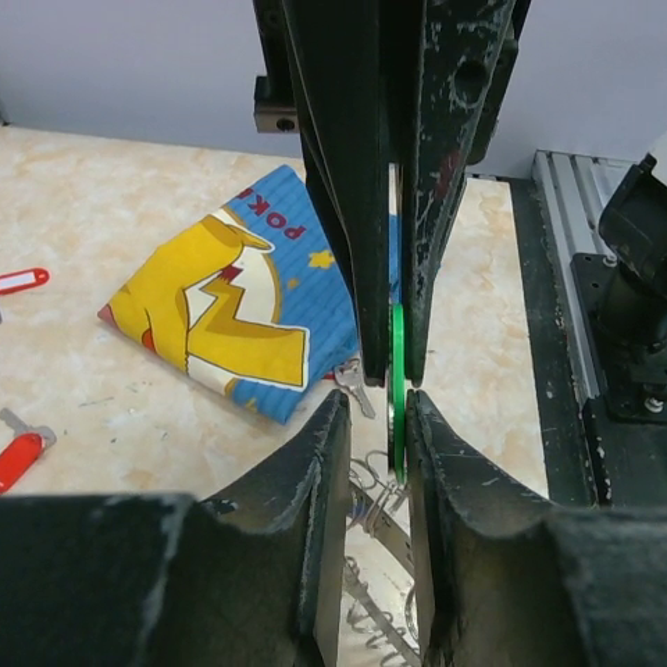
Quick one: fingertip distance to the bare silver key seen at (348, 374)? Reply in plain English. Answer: Approximately 27.9 cm.
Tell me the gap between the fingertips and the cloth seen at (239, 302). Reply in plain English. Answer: About 31.9 cm straight-line.
